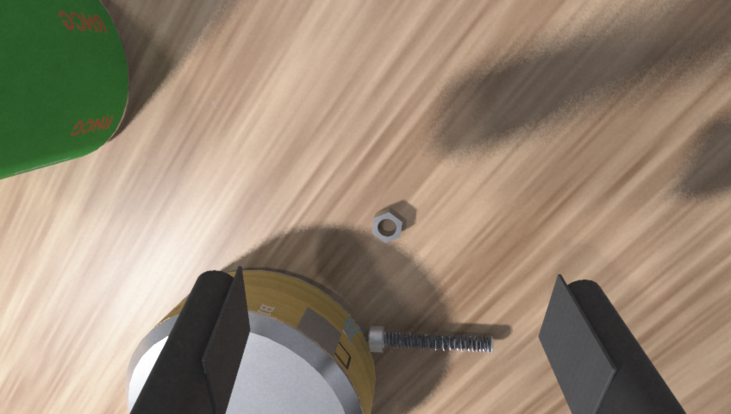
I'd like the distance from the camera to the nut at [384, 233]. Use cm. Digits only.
15.4
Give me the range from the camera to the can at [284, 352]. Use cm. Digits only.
13.6
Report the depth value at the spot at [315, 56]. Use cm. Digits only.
14.1
